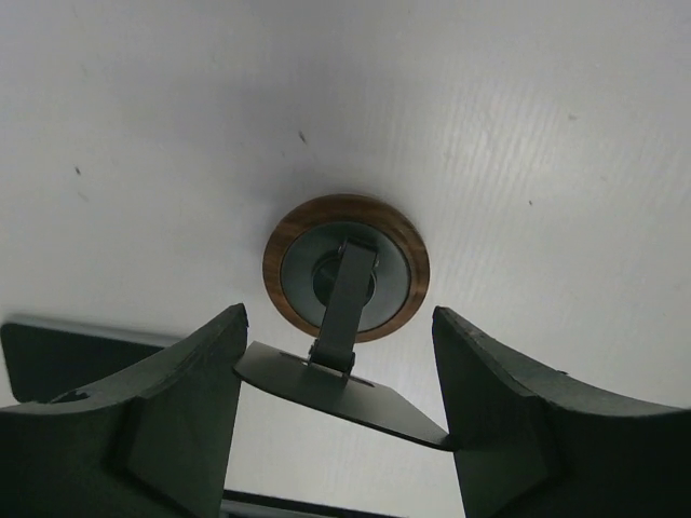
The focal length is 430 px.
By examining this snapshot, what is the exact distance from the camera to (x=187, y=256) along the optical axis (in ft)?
0.822

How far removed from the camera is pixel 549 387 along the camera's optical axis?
0.253 ft

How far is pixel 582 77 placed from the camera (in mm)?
200

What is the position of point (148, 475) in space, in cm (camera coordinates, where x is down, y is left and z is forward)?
(3.5, 3.4, 7.1)

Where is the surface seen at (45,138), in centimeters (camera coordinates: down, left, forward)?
(-6.9, 16.4, 22.7)

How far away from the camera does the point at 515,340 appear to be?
0.261 meters

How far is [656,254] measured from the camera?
0.765 feet

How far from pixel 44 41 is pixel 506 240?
0.259m

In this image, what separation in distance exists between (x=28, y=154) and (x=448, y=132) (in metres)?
0.228

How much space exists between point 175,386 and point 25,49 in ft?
0.733

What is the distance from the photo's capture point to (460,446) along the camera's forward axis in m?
0.113

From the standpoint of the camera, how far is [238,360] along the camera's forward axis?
0.127m

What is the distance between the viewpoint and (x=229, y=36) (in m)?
0.201

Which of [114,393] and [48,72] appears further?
[48,72]

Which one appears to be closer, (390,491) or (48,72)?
(48,72)

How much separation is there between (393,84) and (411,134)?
0.026 meters

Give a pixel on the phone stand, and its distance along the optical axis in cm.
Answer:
[346,264], 20.5 cm

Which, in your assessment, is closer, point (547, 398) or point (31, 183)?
point (547, 398)
